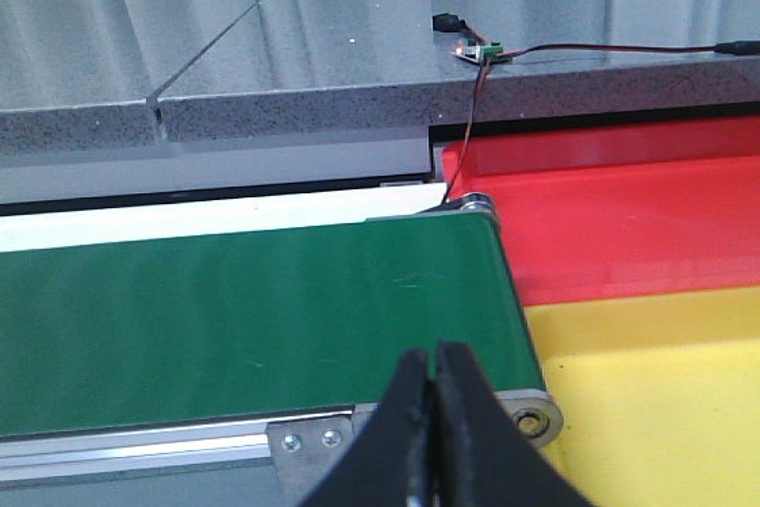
Q1. Is a leftward sweep from the image centre the one that risks meeting the yellow tray at (713, 404)?
A1. No

Q2. Which side of the yellow tray at (713, 404) would you tap to send it away from the middle of the picture, right or left?
A2. Left

